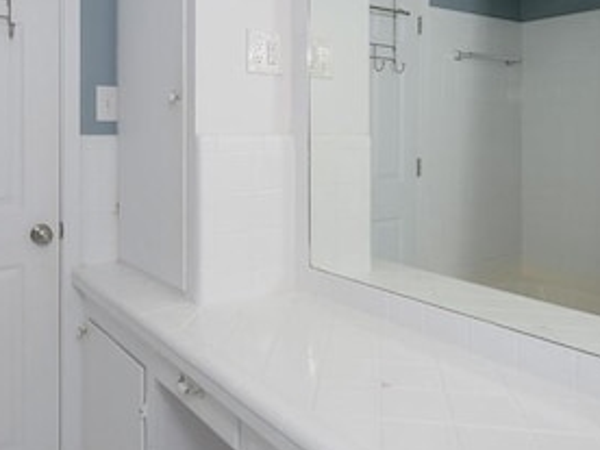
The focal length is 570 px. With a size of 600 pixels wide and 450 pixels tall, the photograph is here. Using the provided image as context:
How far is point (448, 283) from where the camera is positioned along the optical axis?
1.44m

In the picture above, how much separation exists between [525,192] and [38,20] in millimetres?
1557

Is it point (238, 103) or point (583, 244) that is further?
point (238, 103)

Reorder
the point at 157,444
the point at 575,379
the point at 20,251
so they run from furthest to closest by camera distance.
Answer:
the point at 20,251, the point at 157,444, the point at 575,379

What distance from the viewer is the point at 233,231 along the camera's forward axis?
165cm

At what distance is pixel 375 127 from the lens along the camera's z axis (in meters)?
1.58

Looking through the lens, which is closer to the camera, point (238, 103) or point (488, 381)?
point (488, 381)

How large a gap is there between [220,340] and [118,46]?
1.15 metres

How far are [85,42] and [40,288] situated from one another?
0.85m

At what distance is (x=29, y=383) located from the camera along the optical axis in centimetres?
193

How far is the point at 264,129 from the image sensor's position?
1.68 meters

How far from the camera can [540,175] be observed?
125 cm

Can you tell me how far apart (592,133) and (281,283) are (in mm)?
963

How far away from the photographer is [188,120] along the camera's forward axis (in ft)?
5.12

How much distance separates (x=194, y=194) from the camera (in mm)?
1591

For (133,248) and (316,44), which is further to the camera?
(133,248)

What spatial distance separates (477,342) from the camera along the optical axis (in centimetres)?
131

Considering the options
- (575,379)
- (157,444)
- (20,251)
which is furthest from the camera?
(20,251)

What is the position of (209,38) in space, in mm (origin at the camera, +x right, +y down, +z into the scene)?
(-257, -532, 1523)

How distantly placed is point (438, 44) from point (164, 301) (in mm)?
1018

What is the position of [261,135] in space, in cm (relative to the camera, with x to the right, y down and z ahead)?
(-12, -28, 167)

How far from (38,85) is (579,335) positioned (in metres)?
1.67

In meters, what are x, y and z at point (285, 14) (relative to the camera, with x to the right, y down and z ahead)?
(-0.05, -0.65, 1.66)
